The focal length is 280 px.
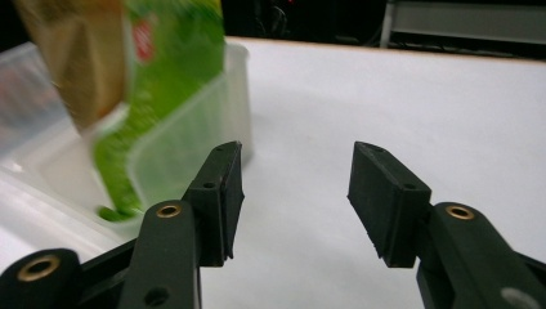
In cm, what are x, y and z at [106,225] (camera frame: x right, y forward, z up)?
(-8.9, 15.0, -3.9)

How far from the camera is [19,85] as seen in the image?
0.265 metres

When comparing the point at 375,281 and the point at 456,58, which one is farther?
the point at 456,58

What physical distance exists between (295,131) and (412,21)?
1.483 meters

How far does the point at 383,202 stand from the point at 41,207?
0.905 ft

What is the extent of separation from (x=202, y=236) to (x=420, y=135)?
23.3 centimetres

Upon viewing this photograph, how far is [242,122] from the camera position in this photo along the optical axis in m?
0.216

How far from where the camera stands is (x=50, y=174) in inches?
8.78

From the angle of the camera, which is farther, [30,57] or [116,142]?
[30,57]

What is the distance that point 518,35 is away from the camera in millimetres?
1239

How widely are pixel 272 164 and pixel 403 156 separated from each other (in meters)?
0.110

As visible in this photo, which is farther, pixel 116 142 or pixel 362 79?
pixel 362 79

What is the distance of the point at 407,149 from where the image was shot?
238 mm

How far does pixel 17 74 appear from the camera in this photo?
0.261 metres

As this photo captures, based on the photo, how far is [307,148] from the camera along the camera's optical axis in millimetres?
252

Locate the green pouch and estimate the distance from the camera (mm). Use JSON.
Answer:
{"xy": [174, 97], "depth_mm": 150}

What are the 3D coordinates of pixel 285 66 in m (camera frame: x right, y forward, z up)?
(0.017, 0.376, 0.118)

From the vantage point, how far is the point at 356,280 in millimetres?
164
